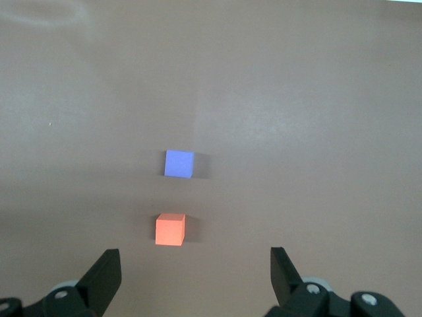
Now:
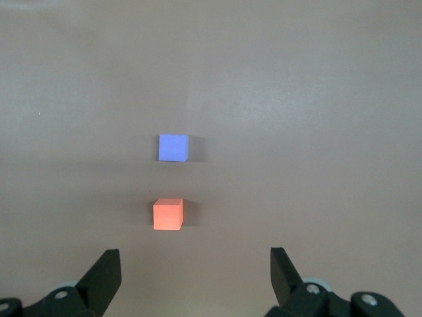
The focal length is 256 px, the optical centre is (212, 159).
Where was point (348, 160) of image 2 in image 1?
[349, 183]
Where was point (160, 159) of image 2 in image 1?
[166, 174]
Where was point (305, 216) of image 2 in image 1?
[306, 237]
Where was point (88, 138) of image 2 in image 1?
[95, 150]
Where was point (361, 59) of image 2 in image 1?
[363, 86]
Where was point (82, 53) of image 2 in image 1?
[96, 69]
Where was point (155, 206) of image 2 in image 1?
[158, 220]
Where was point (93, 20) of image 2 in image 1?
[109, 38]
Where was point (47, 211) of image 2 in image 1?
[50, 221]
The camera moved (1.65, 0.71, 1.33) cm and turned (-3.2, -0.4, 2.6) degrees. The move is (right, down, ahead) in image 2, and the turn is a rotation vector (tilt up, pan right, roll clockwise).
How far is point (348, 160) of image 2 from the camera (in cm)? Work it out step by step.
Same point in image 1: (349, 183)
Lens distortion: small
With the camera's turn undone = (349, 183) rotated by (3.2, 0.4, -2.6) degrees = (352, 162)
Parallax in x = 352 - 348 = 4 px, too small to triangulate
Depth by eye ≈ 63.4 cm
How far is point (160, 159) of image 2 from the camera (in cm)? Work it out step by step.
Same point in image 1: (166, 174)
Lens distortion: small
With the camera's turn undone = (166, 174) rotated by (3.2, 0.4, -2.6) degrees = (168, 162)
Parallax in x = 168 - 160 = 8 px, too small to triangulate
Depth by eye ≈ 58.3 cm
